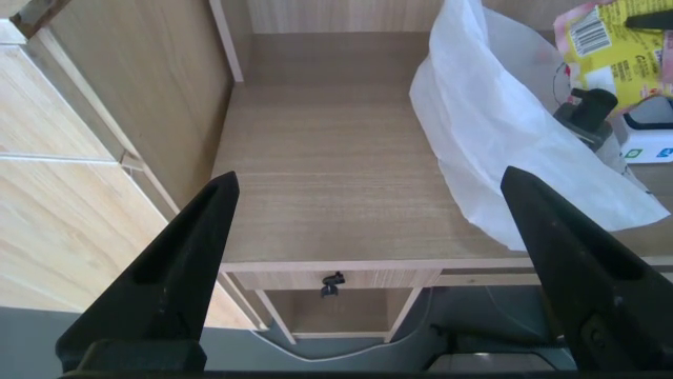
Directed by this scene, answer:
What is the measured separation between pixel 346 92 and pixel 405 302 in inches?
16.63

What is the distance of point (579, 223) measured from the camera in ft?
0.315

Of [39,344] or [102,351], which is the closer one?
[102,351]

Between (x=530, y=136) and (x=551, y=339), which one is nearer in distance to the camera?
(x=530, y=136)

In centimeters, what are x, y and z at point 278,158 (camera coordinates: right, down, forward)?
(-8.5, -5.7, 49.2)

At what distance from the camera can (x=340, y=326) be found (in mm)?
945

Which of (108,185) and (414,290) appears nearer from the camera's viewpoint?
(108,185)

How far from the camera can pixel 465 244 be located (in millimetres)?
423

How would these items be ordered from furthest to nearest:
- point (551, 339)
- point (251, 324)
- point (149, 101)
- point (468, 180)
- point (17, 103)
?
point (551, 339), point (251, 324), point (468, 180), point (149, 101), point (17, 103)

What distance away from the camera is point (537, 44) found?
49.4 cm

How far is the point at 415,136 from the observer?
0.519 metres

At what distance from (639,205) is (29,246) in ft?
2.779

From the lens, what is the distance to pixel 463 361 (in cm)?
101.1

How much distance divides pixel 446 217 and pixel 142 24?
0.410 metres

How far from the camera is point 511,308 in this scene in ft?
3.574

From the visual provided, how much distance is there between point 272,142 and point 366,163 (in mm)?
141

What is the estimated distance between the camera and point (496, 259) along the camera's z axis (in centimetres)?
41.4

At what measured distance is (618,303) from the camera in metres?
0.074

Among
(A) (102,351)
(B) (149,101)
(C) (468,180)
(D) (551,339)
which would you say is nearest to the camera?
(A) (102,351)

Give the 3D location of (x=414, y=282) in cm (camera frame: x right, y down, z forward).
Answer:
(11.7, 12.8, 52.6)

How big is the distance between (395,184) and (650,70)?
0.956ft

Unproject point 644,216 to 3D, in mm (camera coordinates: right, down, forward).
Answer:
(332, 19, 375)

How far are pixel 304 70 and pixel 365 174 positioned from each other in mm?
248
